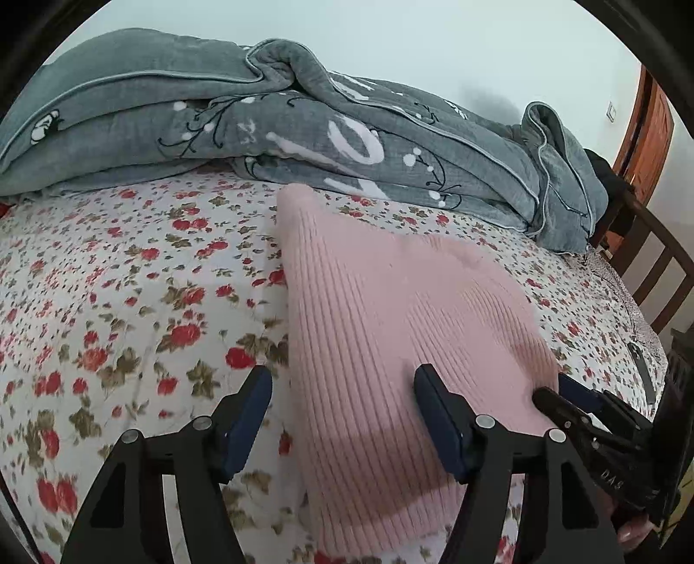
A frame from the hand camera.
From where the camera is, is the floral bed near (130, 304) the more distant one compared to pixel (433, 359)? True or false?
True

Give me the range from the camera to pixel (131, 197). [cm] No need to be exact. Leave out the unit.
26

Could you estimate how far pixel (394, 439) is from the camera? [cm] No need to be exact. Leave out the unit.
9

Depth ordering question: pixel (404, 113) in front of the folded pink sweater near (391, 326) relative to the camera? True or false?
False

Guess how far pixel (363, 122) is from the lens. [cm] No need to be exact. Leave out the unit.
34

What distance is pixel (260, 306) from the camera at? [cm] No need to be exact. Leave out the unit.
19

Depth of pixel (154, 333) from the viewer? [cm] No need to be exact. Leave out the unit.
15

